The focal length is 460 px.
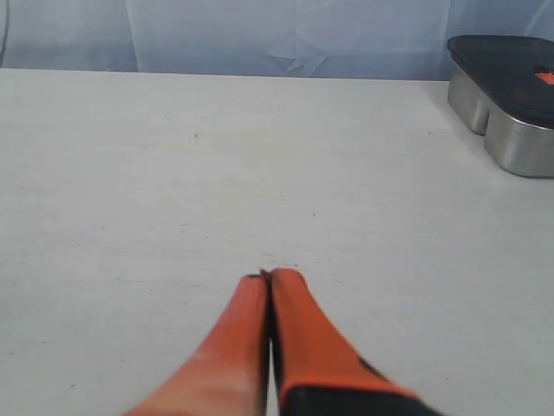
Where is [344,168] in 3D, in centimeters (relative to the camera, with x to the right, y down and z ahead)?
(7.1, -4.2, 48.6)

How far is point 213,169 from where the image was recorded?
1.551 feet

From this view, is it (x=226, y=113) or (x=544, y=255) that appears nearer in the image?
(x=544, y=255)

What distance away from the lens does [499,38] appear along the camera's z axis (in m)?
0.620

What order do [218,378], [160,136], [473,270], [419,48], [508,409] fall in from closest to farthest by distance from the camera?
[218,378] → [508,409] → [473,270] → [160,136] → [419,48]

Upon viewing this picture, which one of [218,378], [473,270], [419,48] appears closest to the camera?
[218,378]

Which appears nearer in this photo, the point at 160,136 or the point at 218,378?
the point at 218,378

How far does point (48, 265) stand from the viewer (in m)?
0.360

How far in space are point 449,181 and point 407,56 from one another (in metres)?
0.308

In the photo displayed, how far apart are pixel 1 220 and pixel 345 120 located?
382mm

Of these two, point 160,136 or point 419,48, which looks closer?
point 160,136

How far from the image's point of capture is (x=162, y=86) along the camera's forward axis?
627 millimetres

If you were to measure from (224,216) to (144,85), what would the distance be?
307mm

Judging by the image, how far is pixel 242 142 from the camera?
0.517 meters

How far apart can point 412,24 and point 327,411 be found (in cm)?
70.5

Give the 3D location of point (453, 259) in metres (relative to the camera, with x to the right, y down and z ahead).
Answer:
(0.144, 0.041, 0.385)

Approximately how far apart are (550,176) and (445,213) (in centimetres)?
14.1

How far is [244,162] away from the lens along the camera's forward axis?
1.594 ft

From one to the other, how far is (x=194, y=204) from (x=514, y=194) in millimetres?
309

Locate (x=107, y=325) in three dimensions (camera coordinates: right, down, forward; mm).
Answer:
(-115, 79, 320)

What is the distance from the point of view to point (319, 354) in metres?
0.081

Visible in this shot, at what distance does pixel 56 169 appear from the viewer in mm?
460

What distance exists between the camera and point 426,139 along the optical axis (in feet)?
1.766
